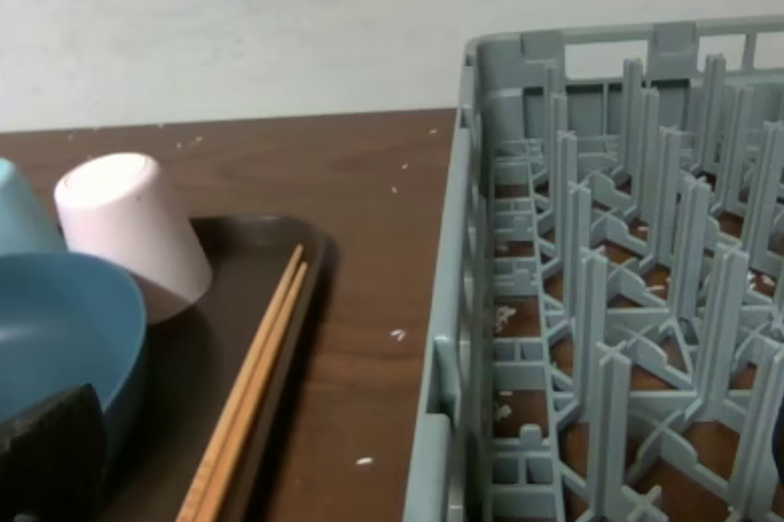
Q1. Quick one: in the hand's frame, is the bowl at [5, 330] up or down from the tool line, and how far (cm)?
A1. Down by 14.4 cm

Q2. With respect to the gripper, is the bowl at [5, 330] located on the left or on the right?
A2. Left

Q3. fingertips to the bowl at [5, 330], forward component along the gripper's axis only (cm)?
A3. 22.4 cm

